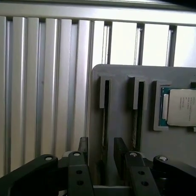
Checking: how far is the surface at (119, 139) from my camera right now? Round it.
0.15 meters
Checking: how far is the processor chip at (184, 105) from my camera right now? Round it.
0.19 meters
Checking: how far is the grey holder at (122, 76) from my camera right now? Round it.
0.20 meters
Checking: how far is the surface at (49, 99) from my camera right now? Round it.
0.21 meters
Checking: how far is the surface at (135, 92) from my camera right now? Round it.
0.18 meters
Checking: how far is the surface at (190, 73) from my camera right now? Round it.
0.21 meters
